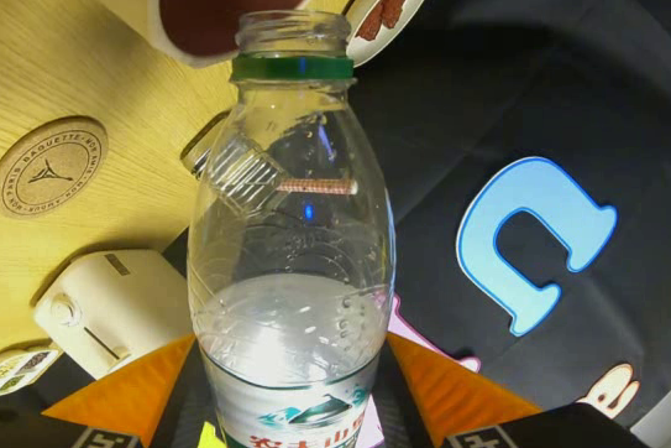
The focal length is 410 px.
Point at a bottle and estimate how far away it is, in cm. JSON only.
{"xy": [292, 258], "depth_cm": 9.5}
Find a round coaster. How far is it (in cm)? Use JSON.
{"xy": [47, 166], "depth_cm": 23.5}
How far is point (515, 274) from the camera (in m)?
0.647
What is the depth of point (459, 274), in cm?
65.4
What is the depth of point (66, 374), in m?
0.658
